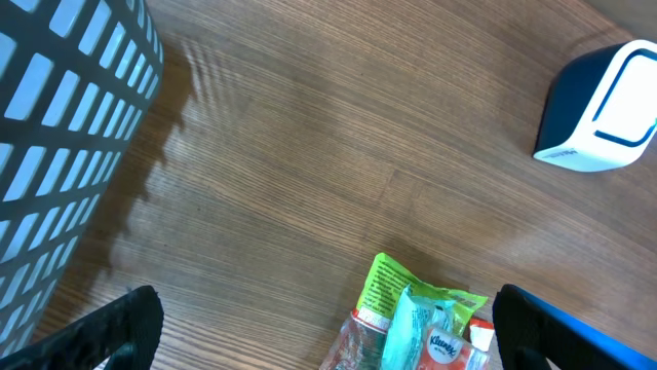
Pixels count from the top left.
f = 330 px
Please tell me whether the surface at column 93, row 77 or the surface at column 295, row 25 is farther from the camera. The surface at column 295, row 25
For the log: distance between the surface at column 118, row 266 and the surface at column 225, row 66? Round it. Say it as you would aloud. Twenty-one centimetres
In the actual world, the surface at column 295, row 25 is how far from the surface at column 326, row 128? Round it. Say it as you would aloud. Eleven centimetres
